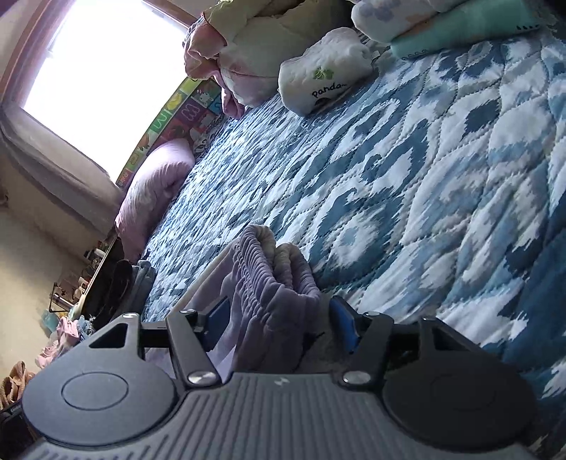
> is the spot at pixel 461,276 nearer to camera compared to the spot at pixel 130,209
Yes
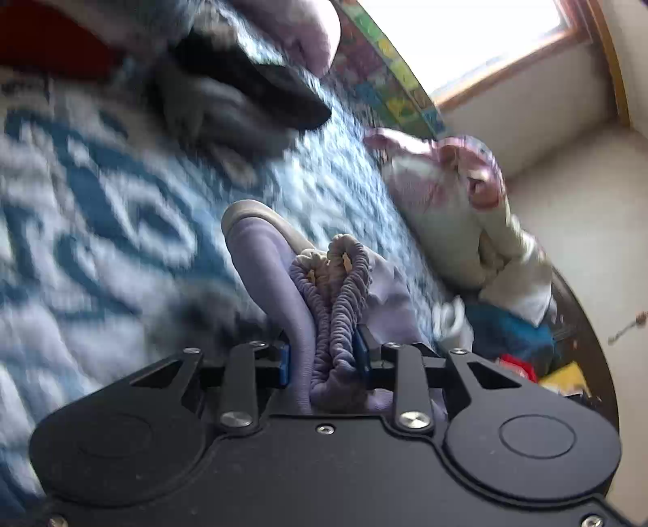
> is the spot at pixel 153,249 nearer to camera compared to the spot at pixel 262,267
No
